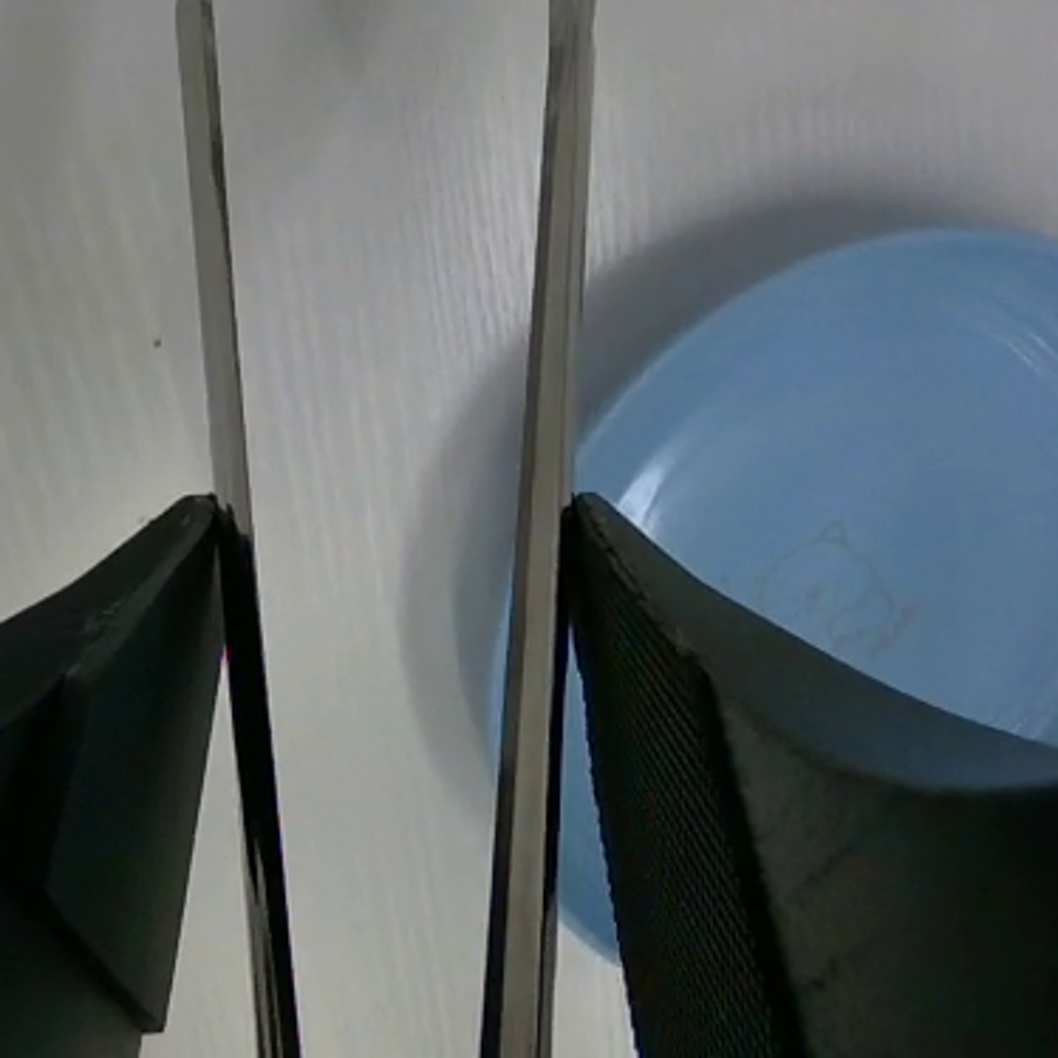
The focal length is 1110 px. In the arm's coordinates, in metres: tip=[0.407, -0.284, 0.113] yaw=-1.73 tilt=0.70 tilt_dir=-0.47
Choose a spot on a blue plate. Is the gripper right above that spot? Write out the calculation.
Blue plate: at (943, 448)
Spot straight below the gripper: (289, 384)
Offset right in the picture ≈ 0.161 m
Offset up in the picture ≈ -0.025 m
Picture right, in the arm's axes = (cos(yaw), sin(yaw)) = (cos(-1.73), sin(-1.73)) = (-0.159, -0.987)
Picture up, in the arm's axes = (-sin(yaw), cos(yaw)) = (0.987, -0.159)
Move = offset right × picture right + offset up × picture up = 0.161 × (-0.159, -0.987) + (-0.025) × (0.987, -0.159) = (-0.050, -0.155) m
Goal = tip + move = (0.407, -0.284) + (-0.050, -0.155) = (0.357, -0.439) m
Distance to move = √((-0.050)² + (-0.155)²) = 0.163 m
Lined up (within 0.02 m)? 0.163 ≥ 0.02, so no
